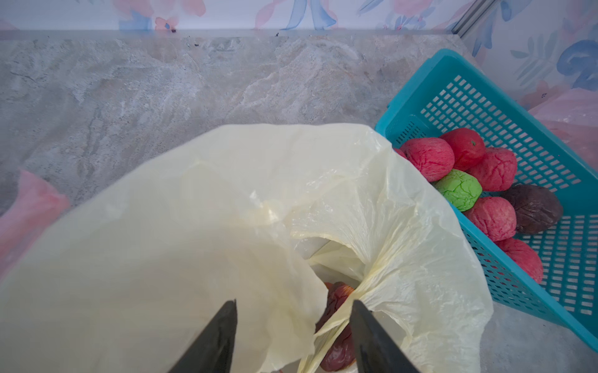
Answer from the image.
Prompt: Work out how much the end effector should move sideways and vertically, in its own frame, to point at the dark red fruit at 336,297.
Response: right 4.7 cm; down 12.1 cm

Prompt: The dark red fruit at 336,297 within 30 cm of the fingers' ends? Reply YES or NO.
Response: YES

